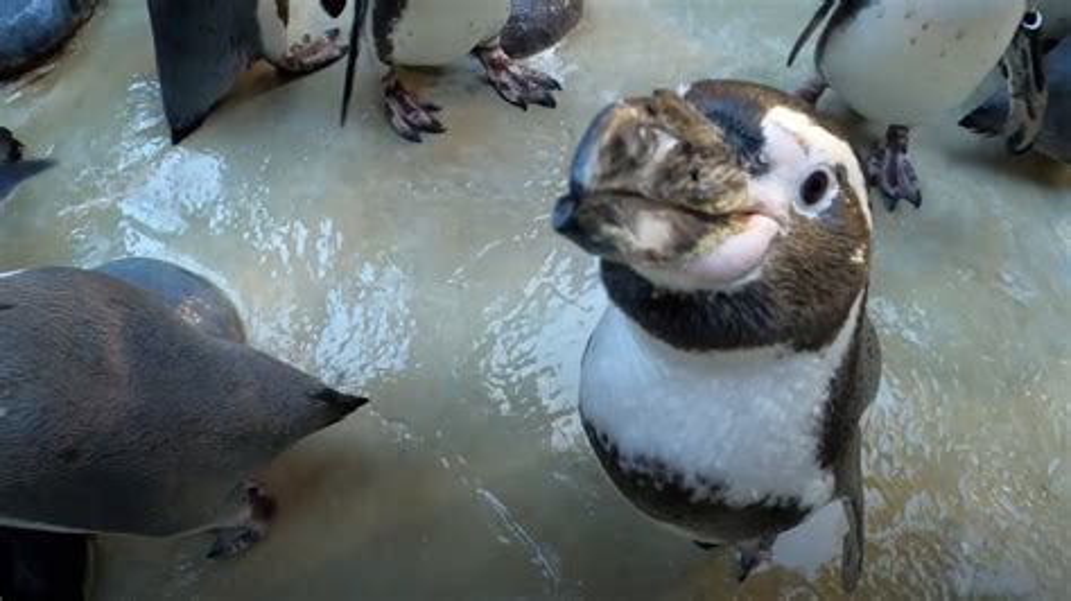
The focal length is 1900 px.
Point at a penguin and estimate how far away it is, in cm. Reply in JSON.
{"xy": [728, 312], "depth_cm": 139.2}
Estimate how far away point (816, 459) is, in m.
1.569
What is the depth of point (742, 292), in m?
1.379
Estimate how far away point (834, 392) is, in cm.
153.5
